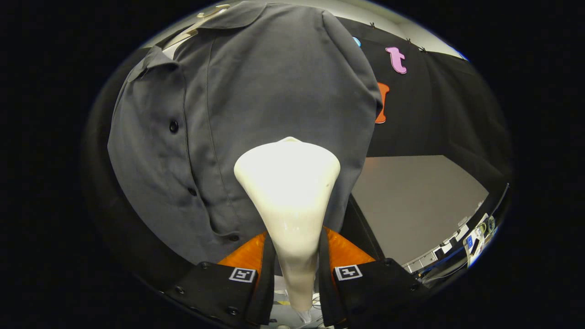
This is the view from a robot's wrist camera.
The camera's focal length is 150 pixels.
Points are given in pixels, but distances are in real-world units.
Calculate the distance from the spot at (221,105) to the spot at (284,241).
Answer: 172 mm
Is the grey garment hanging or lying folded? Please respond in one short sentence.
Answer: The grey garment is hanging.
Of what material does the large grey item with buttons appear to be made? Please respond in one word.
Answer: Fabric
Between the grey shirt located at (256,114) and the spot at (394,80), how far is it?
Answer: 1161 mm
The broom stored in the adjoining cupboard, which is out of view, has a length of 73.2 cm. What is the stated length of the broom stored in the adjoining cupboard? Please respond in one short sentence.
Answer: The stated length of the broom is 73.2 cm.
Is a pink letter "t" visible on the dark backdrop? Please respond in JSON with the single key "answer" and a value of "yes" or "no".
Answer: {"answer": "yes"}
What is the distance between the camera and the grey shirt located at (256,114)?
Answer: 144 mm
